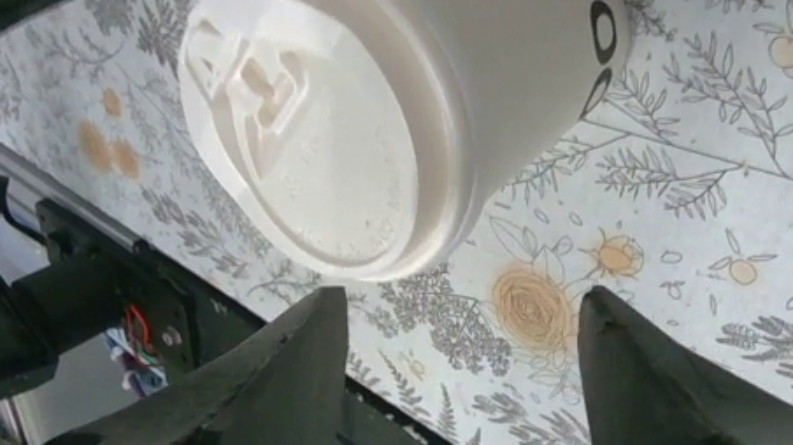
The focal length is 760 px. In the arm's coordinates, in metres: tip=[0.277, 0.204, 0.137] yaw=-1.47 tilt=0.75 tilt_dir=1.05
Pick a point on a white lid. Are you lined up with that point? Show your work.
White lid: at (300, 132)
Going straight down, the gripper lands at: (717, 101)
Gap right in the picture ≈ -0.058 m
Gap up in the picture ≈ 0.015 m (measured in the arm's xy plane; from this camera angle, the point appears below the landing spot)
Picture right, in the arm's axes = (cos(yaw), sin(yaw)) = (cos(-1.47), sin(-1.47)) = (0.101, -0.995)
Picture up, in the arm's axes = (-sin(yaw), cos(yaw)) = (0.995, 0.101)
Move = gap right × picture right + gap up × picture up = -0.058 × (0.101, -0.995) + 0.015 × (0.995, 0.101) = (0.009, 0.059) m
Goal = tip + move = (0.277, 0.204) + (0.009, 0.059) = (0.286, 0.263) m
Distance to move = √(0.009² + 0.059²) = 0.060 m
Lined up (within 0.02 m)? 0.060 ≥ 0.02, so no
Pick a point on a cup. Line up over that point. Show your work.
Cup: at (399, 62)
Going straight down, the gripper lands at: (717, 101)
Gap right in the picture ≈ -0.026 m
Gap up in the picture ≈ 0.037 m
Picture right, in the arm's axes = (cos(yaw), sin(yaw)) = (cos(-1.47), sin(-1.47)) = (0.101, -0.995)
Picture up, in the arm's axes = (-sin(yaw), cos(yaw)) = (0.995, 0.101)
Move = gap right × picture right + gap up × picture up = -0.026 × (0.101, -0.995) + 0.037 × (0.995, 0.101) = (0.034, 0.030) m
Goal = tip + move = (0.277, 0.204) + (0.034, 0.030) = (0.311, 0.234) m
Distance to move = √(0.034² + 0.030²) = 0.045 m
Lined up to begin with (within 0.02 m)? 0.045 ≥ 0.02, so no
